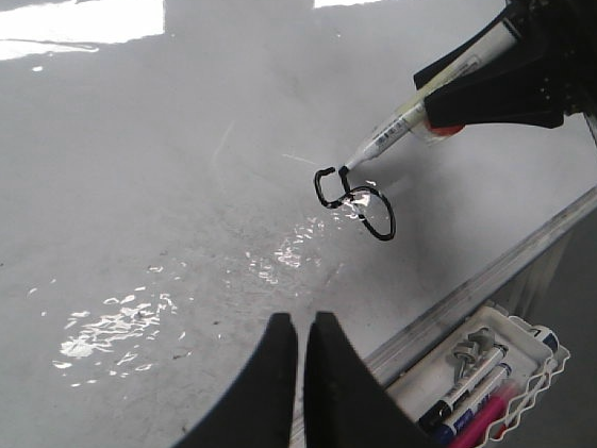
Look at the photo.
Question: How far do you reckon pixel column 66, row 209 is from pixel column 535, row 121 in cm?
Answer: I'd say 24.9cm.

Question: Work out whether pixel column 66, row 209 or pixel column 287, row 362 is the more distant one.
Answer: Pixel column 66, row 209 is deeper.

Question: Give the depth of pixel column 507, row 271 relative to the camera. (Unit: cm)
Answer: That's 42.7cm.

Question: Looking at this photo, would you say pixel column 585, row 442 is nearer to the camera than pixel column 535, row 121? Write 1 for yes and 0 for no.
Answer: 0

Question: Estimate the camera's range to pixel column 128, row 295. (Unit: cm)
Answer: 24.9cm from the camera.

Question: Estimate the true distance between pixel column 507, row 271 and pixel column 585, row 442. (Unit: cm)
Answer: It's about 123.8cm.

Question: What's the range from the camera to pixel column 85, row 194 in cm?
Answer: I'd say 24.5cm.

